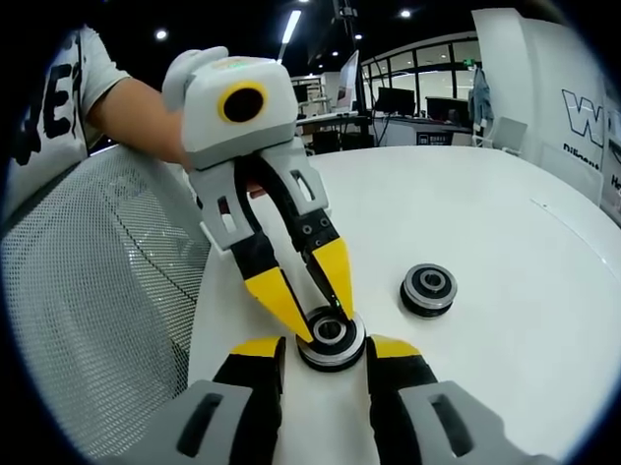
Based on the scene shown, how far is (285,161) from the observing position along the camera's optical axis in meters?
0.13

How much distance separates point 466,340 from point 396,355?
72 millimetres

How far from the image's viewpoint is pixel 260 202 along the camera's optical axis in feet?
1.13

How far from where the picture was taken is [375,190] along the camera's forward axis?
1.061 ft

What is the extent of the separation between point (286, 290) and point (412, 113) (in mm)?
2793

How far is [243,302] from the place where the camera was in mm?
165

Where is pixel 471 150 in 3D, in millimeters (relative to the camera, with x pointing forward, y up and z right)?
(587, 327, 622)

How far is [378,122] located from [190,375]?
254.6 centimetres

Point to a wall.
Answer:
[596, 170]

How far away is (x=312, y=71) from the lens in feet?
13.14

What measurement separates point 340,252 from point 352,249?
0.09 meters

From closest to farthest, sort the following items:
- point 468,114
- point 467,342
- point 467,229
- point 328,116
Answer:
point 467,342, point 467,229, point 328,116, point 468,114

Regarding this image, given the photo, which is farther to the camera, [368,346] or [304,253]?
[304,253]

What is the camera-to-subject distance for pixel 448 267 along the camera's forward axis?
16.0 centimetres

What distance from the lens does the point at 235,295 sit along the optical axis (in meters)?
0.17

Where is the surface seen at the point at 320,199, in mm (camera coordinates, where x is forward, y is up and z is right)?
(130, 21, 6)

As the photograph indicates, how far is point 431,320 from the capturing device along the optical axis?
0.398 feet

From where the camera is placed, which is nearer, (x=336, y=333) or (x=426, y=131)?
(x=336, y=333)
